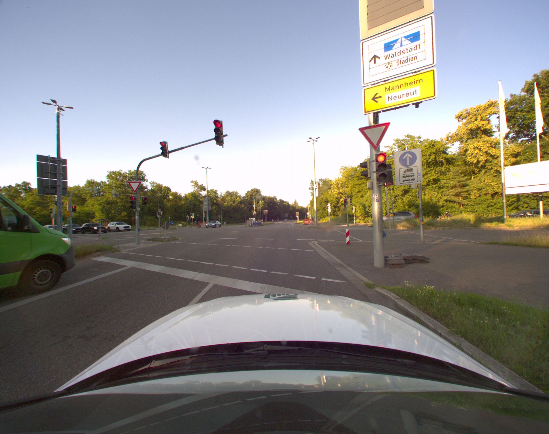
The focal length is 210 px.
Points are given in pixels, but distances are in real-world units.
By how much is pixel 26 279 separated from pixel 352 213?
1955 inches

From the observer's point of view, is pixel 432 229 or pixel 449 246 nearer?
pixel 449 246

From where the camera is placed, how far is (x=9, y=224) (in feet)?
13.0

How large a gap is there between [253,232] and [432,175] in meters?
39.9

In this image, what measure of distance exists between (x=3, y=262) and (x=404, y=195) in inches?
1814

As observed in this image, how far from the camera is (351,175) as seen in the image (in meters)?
53.3

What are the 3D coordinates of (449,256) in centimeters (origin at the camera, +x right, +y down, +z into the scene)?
(559, 130, 670)

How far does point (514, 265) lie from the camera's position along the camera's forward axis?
205 inches

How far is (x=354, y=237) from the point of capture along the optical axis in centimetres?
1296

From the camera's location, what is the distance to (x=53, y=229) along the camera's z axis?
470 centimetres

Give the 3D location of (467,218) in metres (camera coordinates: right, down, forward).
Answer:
(15.12, 0.21, 16.38)

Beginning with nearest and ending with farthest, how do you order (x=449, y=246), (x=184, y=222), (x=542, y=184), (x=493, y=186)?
(x=449, y=246) → (x=542, y=184) → (x=493, y=186) → (x=184, y=222)

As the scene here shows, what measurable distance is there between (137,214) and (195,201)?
17649 mm

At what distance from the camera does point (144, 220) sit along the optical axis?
203ft

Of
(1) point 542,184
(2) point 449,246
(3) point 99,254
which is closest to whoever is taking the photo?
(2) point 449,246

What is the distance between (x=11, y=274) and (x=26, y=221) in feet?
3.34

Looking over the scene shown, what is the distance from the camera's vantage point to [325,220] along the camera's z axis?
57.1m

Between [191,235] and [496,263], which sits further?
[191,235]

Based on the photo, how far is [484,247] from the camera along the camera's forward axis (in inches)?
313

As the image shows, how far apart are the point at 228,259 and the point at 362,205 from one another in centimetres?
4046

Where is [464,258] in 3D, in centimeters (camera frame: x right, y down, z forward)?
(573, 128, 633)

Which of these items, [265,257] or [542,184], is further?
[542,184]

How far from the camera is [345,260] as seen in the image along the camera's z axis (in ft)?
22.7
